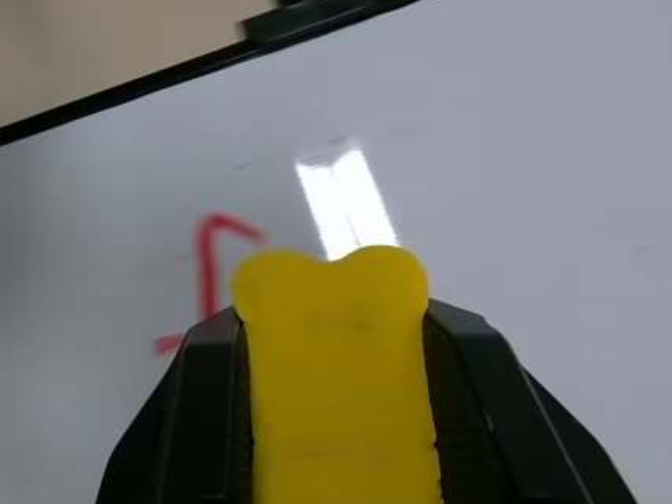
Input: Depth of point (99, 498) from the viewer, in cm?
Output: 6.0 cm
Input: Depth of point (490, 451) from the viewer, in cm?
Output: 6.6 cm
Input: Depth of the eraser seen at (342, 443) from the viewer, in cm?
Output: 7.9 cm
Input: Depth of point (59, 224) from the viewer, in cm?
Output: 12.3 cm
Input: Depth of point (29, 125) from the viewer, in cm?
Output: 13.1 cm
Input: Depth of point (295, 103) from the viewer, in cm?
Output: 13.2 cm
